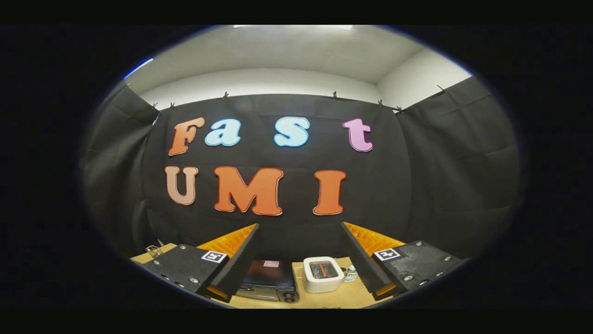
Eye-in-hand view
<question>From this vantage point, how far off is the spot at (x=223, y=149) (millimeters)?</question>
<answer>Estimated at 805 mm.</answer>
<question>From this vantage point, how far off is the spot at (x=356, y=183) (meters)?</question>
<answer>The camera is 0.848 m from the spot at (x=356, y=183).</answer>
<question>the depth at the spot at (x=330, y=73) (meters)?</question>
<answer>Roughly 1.540 m from the viewpoint.</answer>
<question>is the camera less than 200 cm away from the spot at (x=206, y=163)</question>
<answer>Yes.</answer>
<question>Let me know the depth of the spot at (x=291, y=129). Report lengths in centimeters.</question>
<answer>The depth is 85.7 cm.</answer>
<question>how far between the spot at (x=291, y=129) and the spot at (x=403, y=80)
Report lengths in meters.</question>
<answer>Roughly 1.624 m in a straight line.</answer>
